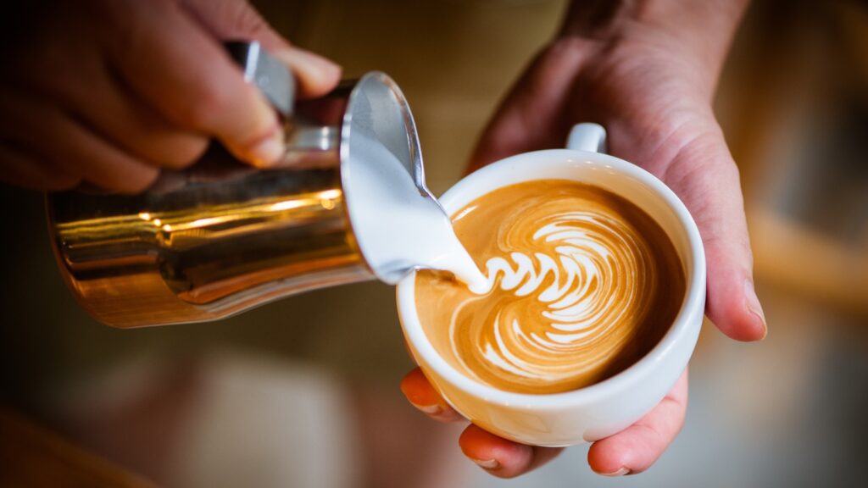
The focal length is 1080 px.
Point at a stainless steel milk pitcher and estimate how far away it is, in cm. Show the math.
Location: (234, 213)
Endpoints: (75, 293), (414, 124)
Apparent size = √((414 − 75)² + (293 − 124)²) = 379 px
Real size ≈ 11.6 cm
Distance = focal length × real size / apparent size = 1080 × 11.6 / 379 = 33.1 cm
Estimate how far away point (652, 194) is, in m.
0.385
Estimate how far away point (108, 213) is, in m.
0.338
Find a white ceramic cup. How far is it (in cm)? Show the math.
Location: (603, 394)
Endpoints: (533, 444), (603, 131)
Apparent size = √((603 − 533)² + (444 − 131)²) = 321 px
Real size ≈ 10.6 cm
Distance = focal length × real size / apparent size = 1080 × 10.6 / 321 = 35.7 cm
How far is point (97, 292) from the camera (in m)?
0.356
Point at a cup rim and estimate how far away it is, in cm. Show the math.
Location: (599, 386)
Endpoints: (422, 357), (695, 224)
Apparent size = √((695 − 422)² + (357 − 224)²) = 304 px
Real size ≈ 10.0 cm
Distance = focal length × real size / apparent size = 1080 × 10.0 / 304 = 35.5 cm
